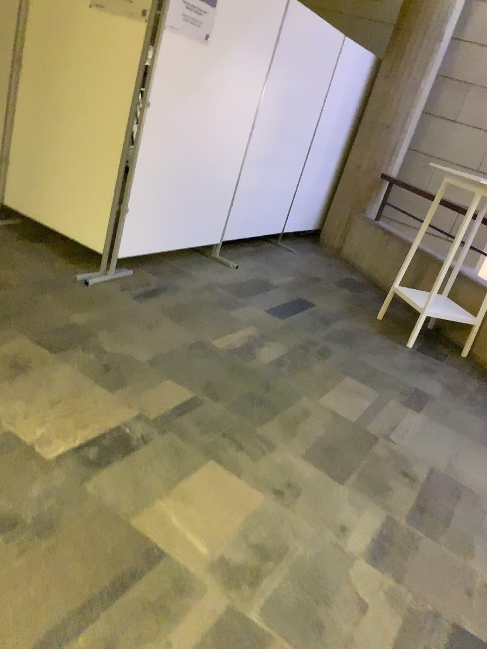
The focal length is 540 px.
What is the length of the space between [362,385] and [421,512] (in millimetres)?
984

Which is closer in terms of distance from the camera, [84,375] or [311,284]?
[84,375]

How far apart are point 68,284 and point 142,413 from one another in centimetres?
126

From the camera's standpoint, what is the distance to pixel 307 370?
2979 millimetres

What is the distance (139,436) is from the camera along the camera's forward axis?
2031 millimetres

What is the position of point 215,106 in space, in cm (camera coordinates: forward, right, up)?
(353, -18, 138)

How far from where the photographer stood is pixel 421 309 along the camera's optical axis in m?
3.87

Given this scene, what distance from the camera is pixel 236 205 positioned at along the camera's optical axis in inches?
172

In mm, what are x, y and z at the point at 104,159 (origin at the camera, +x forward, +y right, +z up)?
(3178, -819, 932)

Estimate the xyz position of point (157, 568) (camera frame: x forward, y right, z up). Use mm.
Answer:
(1517, -241, -706)

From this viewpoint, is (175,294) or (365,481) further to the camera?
(175,294)

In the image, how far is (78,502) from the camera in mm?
1654

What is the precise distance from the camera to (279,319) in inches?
140

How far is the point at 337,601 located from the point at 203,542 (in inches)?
17.0

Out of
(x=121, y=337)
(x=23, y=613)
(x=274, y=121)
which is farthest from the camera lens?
(x=274, y=121)

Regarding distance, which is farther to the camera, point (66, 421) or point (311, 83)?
point (311, 83)

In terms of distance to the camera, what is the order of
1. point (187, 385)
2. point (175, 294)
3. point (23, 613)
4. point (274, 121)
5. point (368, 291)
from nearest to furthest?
point (23, 613)
point (187, 385)
point (175, 294)
point (274, 121)
point (368, 291)

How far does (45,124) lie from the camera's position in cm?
334

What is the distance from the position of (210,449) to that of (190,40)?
2.30 metres

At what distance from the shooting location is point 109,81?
305 centimetres

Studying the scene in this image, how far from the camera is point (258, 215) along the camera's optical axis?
4781mm

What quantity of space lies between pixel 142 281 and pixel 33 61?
1.49 m

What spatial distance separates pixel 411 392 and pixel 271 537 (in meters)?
1.64
